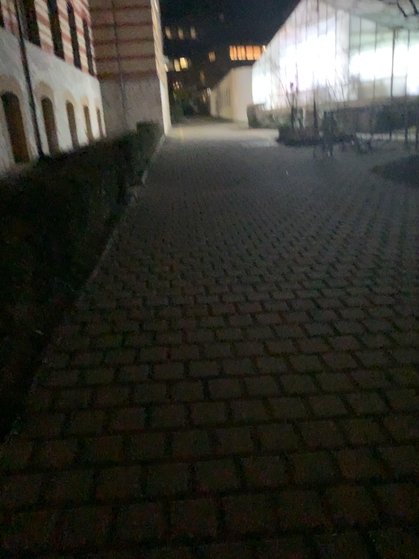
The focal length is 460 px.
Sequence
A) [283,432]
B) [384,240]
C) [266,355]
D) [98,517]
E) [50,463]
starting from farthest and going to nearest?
[384,240], [266,355], [283,432], [50,463], [98,517]

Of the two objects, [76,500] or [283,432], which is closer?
[76,500]

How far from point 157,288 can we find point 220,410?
1.75 meters

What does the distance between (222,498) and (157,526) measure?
0.27 metres

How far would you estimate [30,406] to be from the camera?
2.36m

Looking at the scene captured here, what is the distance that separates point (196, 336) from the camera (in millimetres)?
3025

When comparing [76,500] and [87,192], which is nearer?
[76,500]

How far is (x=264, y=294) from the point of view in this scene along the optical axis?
3637 millimetres

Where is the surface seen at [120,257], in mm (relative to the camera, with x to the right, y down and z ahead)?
(-904, -160, 4711)

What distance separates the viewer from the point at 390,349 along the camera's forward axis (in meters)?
2.76

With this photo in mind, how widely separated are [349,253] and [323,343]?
6.08 feet

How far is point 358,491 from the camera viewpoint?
5.88ft

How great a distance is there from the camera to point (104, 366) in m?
2.70

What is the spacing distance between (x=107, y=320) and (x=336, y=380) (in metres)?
1.64

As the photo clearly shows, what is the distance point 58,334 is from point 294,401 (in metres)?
1.65

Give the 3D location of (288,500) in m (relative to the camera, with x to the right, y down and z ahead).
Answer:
(0.30, 0.87, 1.76)

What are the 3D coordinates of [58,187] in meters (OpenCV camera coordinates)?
(-1.32, -0.76, 4.07)

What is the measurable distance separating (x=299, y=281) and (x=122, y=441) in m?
2.22

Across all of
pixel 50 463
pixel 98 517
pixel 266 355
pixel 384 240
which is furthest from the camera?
pixel 384 240

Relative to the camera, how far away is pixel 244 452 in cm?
201

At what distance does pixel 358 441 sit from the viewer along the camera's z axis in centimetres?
206

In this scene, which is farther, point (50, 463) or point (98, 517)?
point (50, 463)

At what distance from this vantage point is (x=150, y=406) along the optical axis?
2.33m
